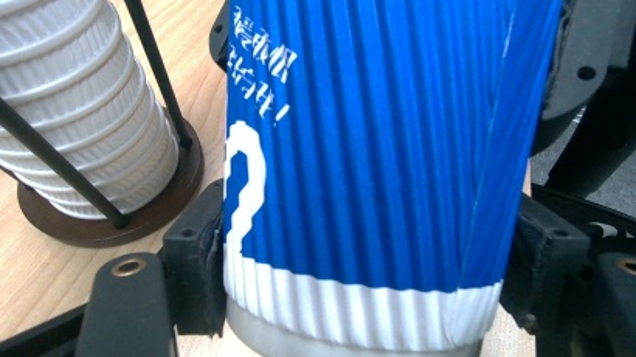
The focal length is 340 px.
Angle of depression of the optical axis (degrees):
57
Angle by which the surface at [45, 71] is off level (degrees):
87
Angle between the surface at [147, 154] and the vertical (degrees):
1
